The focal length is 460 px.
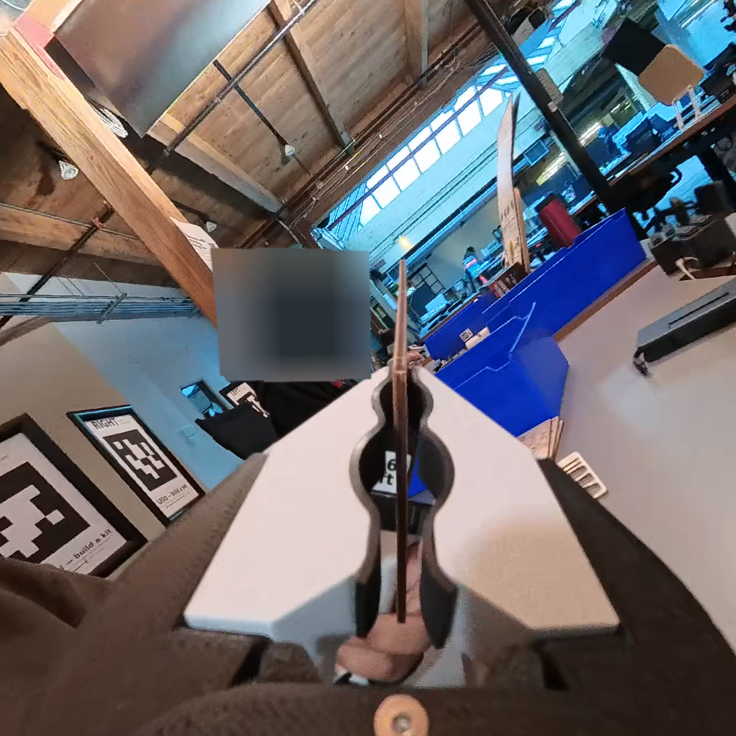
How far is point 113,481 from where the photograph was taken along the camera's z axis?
12.423ft

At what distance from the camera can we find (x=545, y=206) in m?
1.087

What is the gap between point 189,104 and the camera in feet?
13.560

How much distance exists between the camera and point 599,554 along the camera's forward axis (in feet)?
0.225

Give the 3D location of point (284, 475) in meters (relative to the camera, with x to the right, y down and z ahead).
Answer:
(-0.016, 0.022, 0.090)

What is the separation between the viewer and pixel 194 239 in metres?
2.153

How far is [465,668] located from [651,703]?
0.270 metres

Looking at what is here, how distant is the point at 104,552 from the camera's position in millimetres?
828

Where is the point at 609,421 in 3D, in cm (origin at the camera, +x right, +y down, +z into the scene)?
(23.7, 5.3, 42.3)

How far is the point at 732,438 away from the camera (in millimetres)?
285

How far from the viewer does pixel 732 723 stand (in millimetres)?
46

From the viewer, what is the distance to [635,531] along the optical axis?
0.274m

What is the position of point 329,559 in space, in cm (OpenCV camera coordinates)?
(-0.6, 3.1, 7.1)

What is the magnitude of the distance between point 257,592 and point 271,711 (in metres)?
0.019
